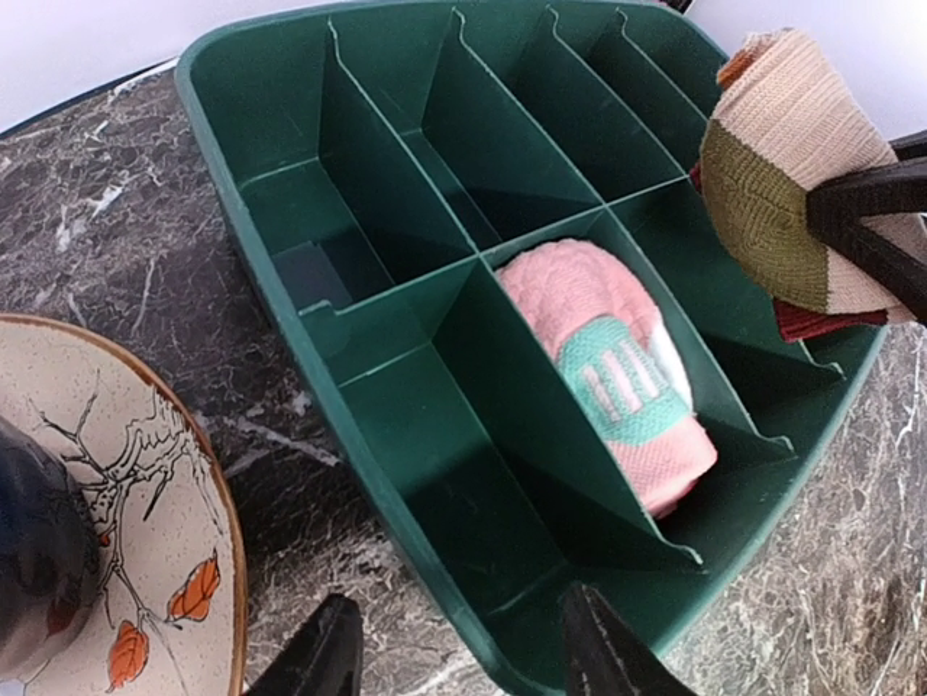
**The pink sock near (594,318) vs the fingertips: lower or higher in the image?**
Higher.

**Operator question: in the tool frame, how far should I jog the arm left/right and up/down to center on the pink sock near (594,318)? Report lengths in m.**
0.044 m to the right / 0.031 m up.

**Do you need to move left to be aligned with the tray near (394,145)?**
Yes.

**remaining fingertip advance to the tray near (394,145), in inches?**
4.4 in.

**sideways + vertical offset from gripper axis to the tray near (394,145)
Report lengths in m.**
0.022 m to the left / 0.083 m up.

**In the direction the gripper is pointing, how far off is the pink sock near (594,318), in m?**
0.084 m.

